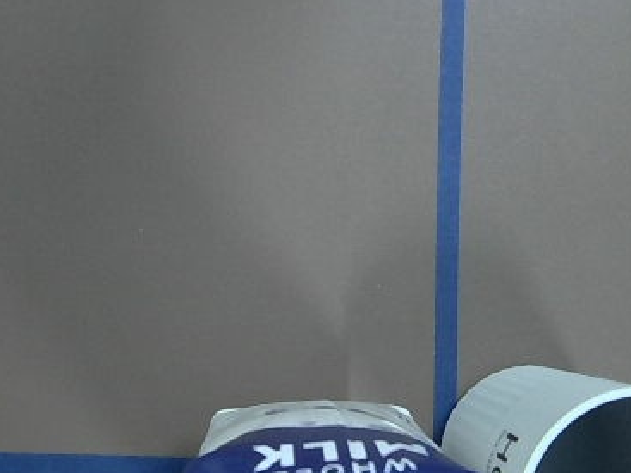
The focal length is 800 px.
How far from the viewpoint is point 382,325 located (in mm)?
339

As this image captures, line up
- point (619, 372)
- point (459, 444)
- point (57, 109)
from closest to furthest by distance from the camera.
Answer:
point (459, 444)
point (57, 109)
point (619, 372)

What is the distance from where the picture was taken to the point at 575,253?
351 mm

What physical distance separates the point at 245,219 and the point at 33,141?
9.2 centimetres

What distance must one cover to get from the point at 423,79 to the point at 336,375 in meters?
0.132

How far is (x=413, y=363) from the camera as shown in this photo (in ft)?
1.116

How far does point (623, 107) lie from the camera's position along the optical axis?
0.357 meters

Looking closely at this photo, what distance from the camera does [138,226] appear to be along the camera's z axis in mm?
330

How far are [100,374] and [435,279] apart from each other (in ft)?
0.479

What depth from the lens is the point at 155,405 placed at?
0.327 metres

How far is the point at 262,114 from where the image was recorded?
338mm

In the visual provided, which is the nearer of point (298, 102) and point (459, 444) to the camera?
point (459, 444)

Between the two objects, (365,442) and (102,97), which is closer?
(365,442)

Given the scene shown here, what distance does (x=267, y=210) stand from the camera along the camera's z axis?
0.336 metres

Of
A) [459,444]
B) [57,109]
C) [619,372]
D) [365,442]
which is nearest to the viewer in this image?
[365,442]

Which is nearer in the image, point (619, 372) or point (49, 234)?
point (49, 234)

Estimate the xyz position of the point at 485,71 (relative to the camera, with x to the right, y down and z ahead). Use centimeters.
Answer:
(7.3, -7.1, 35.0)

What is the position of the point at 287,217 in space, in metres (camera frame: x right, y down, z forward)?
(-0.012, -0.008, 0.337)

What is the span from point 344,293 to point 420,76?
0.098 meters

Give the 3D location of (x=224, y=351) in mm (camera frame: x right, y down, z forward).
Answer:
(-38, 48, 331)

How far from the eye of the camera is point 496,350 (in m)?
0.344

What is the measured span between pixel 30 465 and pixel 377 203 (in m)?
0.180

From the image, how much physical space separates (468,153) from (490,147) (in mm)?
10
